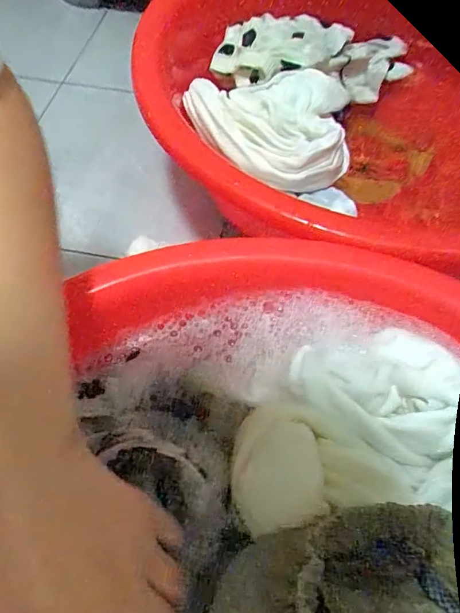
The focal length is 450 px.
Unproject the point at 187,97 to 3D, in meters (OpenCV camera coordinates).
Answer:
(-0.047, -0.230, 0.497)

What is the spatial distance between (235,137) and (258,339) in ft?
0.81

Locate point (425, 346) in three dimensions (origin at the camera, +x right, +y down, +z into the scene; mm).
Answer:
(131, 27, 302)

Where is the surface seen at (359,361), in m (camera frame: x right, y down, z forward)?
(0.086, 0.036, 0.300)

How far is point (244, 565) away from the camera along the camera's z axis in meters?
0.26

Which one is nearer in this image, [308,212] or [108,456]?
[108,456]

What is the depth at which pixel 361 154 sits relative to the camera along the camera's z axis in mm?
536

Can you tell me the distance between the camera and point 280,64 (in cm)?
45.3

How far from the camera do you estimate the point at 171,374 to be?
330 mm

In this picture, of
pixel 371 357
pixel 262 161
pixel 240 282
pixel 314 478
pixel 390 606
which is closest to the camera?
pixel 390 606

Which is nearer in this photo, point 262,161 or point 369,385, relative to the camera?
point 369,385

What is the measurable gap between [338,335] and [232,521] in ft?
0.45

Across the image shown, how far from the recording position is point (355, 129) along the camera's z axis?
517 mm

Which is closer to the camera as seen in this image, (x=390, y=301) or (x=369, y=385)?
(x=369, y=385)

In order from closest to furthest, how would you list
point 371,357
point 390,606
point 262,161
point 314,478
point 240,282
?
point 390,606 → point 314,478 → point 371,357 → point 240,282 → point 262,161

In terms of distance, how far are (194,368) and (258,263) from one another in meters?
0.09

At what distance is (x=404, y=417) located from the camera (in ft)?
0.94

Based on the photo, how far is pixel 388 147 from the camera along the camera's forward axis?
53.6 centimetres

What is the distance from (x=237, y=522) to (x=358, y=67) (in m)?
0.50

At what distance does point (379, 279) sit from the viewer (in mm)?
318

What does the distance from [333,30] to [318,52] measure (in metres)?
0.05

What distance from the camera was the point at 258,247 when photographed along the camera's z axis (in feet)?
1.07

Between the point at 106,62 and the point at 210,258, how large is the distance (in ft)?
1.70
